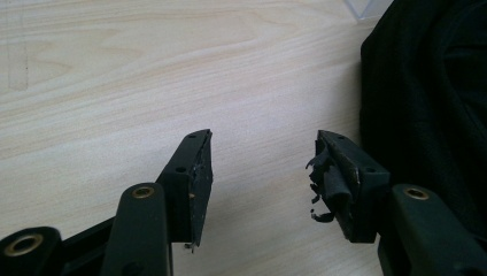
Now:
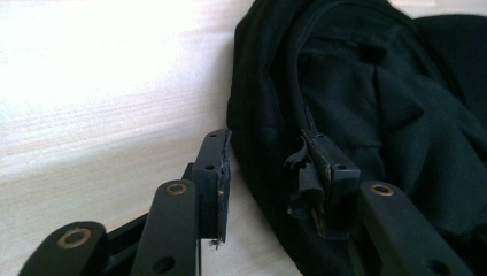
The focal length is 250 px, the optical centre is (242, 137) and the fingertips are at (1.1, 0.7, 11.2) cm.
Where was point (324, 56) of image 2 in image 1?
[477, 56]
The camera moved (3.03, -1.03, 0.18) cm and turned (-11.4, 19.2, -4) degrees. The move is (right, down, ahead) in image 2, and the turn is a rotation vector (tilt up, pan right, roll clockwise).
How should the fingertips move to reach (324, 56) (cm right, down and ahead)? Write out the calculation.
In image 1: (477, 56)
Lens distortion: small
With the camera's turn undone = (477, 56) rotated by (11.4, -19.2, 4) degrees = (369, 33)
Shift in x = 369 - 324 = 45 px
Pixels from centre = 369 - 242 = 127 px
Depth = (focal length · move right - pixels from centre · move ahead) / shift = (250 · 3.03 - 127 · 0.18) / 45 = (757.5 - 22.86) / 45 = 734.64 / 45 = 16.3 cm
Right of the camera = (x - centre x) · depth / focal length = (324 - 242) · 16.3 / 250 = 5.3 cm
Down from the camera = (y - centre y) · depth / focal length = (56 - 137) · 16.3 / 250 = -5.3 cm
Offset = (right, down, depth) - fingertips = (5.3, -5.3, 16.3) - (1.1, 0.7, 11.2) = (4.2, -6.0, 5.1) cm
Is that point where the fingertips would close? no
